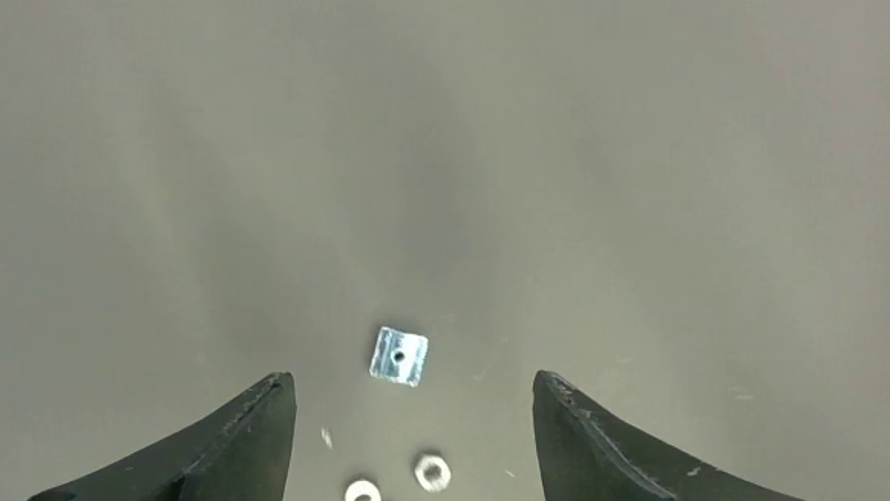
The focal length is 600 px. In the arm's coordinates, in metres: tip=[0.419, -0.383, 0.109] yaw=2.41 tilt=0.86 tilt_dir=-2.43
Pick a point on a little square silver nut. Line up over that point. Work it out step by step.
Little square silver nut: at (402, 351)
Where the gripper would land: (381, 354)
Gap right in the image ~ 0.009 m
Gap up in the image ~ 0.001 m
Image right, in the arm's axes = (cos(yaw), sin(yaw)) = (cos(2.41), sin(2.41)) = (-0.744, 0.668)
Image up, in the arm's axes = (-sin(yaw), cos(yaw)) = (-0.668, -0.744)
Move = gap right * image right + gap up * image up = 0.009 * (-0.744, 0.668) + 0.001 * (-0.668, -0.744) = (-0.007, 0.005) m
New position = tip + move = (0.419, -0.383) + (-0.007, 0.005) = (0.412, -0.378) m
Length of the move = sqrt((-0.007)**2 + 0.005**2) = 0.009 m
Lined up before the move (within 0.02 m)? 0.009 < 0.02, so yes
